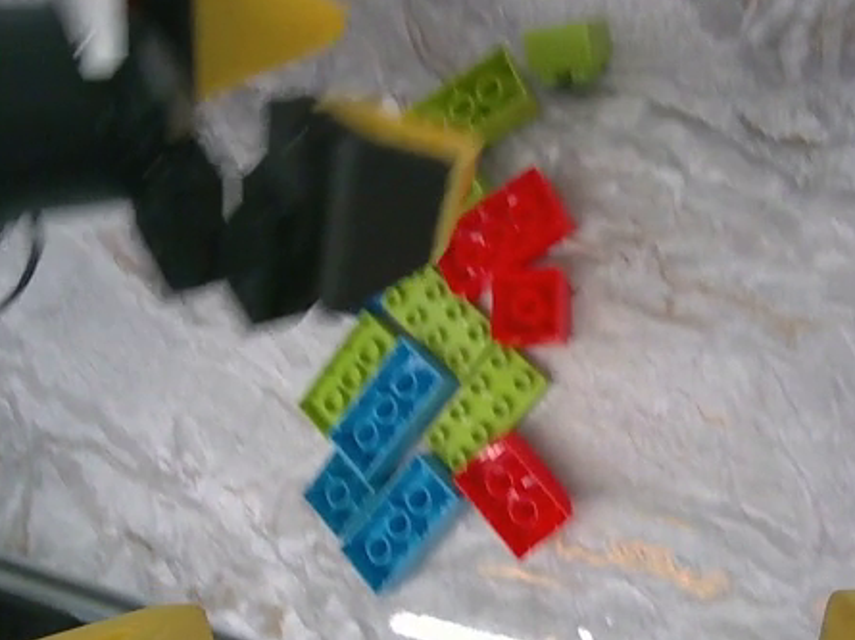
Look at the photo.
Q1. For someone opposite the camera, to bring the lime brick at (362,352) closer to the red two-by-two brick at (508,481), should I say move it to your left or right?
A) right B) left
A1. B) left

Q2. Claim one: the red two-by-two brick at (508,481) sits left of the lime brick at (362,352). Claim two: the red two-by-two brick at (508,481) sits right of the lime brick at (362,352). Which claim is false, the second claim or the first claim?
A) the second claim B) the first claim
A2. B) the first claim

